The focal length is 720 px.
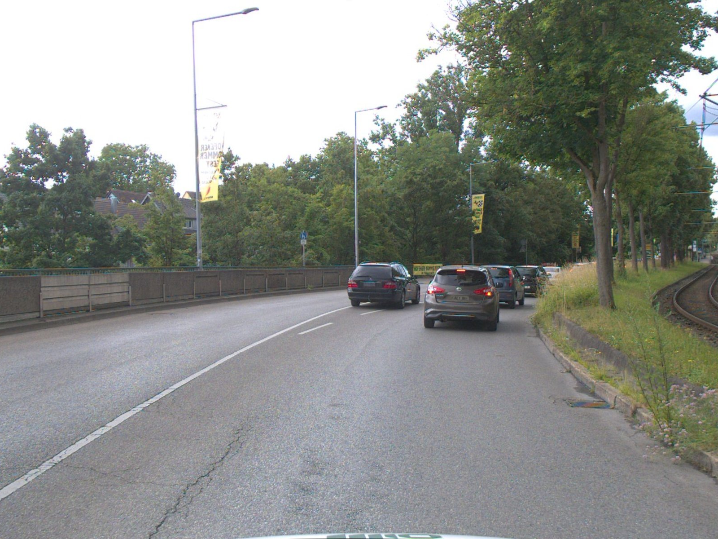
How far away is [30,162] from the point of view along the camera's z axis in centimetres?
3133

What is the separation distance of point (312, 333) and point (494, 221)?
6463 cm

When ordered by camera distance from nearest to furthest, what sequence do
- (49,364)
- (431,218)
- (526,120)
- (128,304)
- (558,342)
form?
(49,364)
(558,342)
(526,120)
(128,304)
(431,218)

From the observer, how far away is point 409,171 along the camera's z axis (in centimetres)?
6815

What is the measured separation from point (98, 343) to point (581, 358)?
8.50 meters

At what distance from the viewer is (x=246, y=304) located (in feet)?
80.9

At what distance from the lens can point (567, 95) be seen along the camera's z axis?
15636mm

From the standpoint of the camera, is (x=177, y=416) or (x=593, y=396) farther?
(x=593, y=396)

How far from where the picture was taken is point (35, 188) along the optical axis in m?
30.1

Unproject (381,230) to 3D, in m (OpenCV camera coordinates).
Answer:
(1.79, -3.01, 58.94)

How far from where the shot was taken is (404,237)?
67.6 m

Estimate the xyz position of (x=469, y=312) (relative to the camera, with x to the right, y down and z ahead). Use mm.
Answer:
(2600, 972, 17143)

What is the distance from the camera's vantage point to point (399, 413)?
25.7ft

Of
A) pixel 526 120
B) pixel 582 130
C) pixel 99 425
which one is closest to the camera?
pixel 99 425

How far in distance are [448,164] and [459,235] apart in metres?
6.46

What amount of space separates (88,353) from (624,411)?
8.19 m

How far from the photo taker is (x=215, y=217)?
4585 centimetres

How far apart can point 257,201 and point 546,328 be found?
42469 millimetres

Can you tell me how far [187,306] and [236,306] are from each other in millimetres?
1704

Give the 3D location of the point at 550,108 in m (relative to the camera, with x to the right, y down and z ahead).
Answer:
(4.33, -3.48, 16.45)

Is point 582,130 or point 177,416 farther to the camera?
point 582,130

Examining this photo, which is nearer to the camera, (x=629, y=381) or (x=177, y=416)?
(x=177, y=416)

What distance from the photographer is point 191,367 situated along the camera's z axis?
1058 cm
